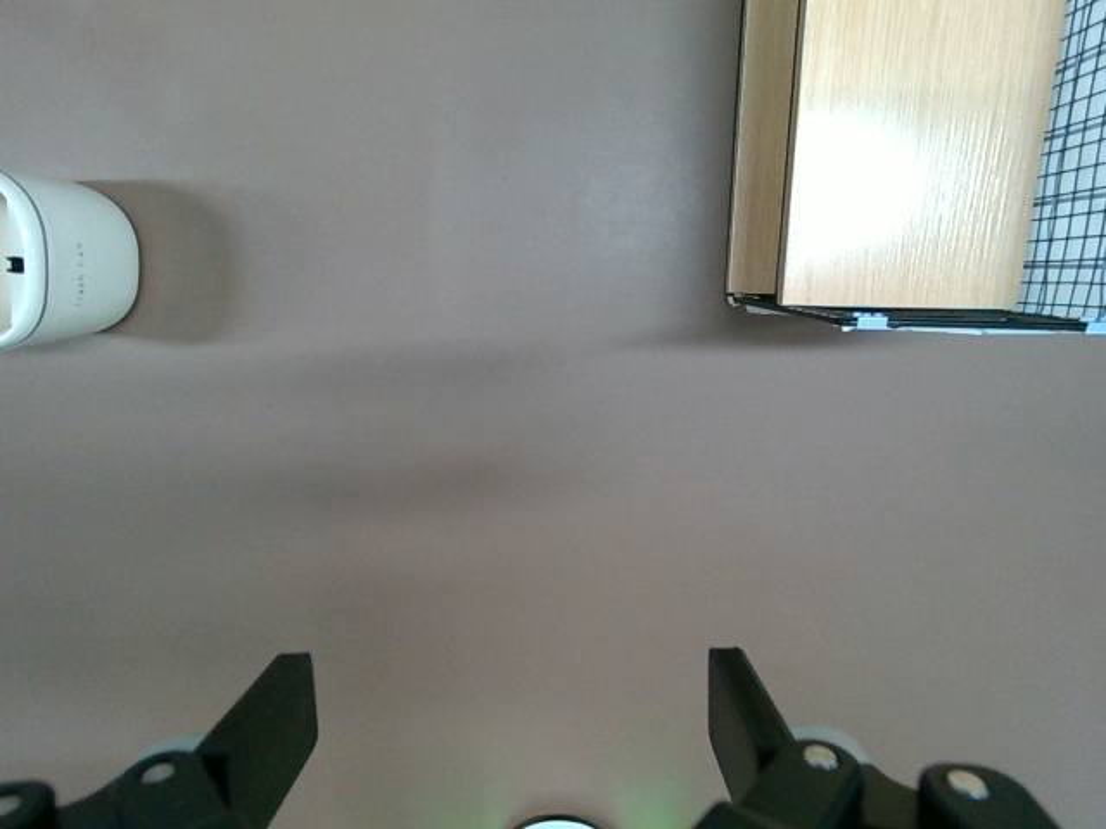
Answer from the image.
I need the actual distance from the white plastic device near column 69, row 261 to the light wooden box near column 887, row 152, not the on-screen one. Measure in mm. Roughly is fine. 573 mm
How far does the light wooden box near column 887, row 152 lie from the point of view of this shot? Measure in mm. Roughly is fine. 411 mm
